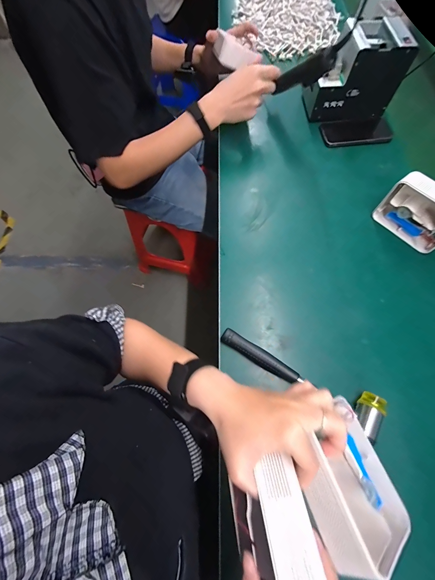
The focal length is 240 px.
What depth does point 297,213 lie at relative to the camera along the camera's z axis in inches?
26.92

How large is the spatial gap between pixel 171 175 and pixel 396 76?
0.596 meters

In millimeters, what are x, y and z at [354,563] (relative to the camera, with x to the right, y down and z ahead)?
(113, 225, 201)

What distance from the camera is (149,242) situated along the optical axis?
4.570ft

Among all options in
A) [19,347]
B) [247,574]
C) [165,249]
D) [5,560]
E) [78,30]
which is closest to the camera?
[5,560]

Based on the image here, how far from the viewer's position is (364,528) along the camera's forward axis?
220 millimetres

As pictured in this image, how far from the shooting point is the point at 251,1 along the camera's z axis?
0.868 metres

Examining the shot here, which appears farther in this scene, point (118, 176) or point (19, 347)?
point (118, 176)

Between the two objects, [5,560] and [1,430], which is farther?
[1,430]

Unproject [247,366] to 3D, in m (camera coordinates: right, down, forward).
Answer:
(0.050, 0.128, 0.407)

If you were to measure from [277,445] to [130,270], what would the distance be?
1.214 metres

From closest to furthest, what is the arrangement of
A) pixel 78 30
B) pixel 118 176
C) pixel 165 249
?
pixel 78 30 → pixel 118 176 → pixel 165 249

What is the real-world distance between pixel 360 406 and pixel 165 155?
0.604m

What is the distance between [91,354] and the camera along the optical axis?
0.769ft

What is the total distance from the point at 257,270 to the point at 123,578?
27.42 inches

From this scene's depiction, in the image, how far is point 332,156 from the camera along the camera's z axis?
2.074 ft

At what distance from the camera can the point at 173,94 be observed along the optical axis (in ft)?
2.431

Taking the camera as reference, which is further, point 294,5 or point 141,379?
point 294,5

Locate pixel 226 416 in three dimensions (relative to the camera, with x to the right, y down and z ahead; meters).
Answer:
(0.009, 0.128, 0.247)

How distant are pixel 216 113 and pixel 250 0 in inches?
29.99

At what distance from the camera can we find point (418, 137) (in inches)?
36.33

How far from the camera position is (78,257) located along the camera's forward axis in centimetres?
132.3

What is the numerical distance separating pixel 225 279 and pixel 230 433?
1.920 ft
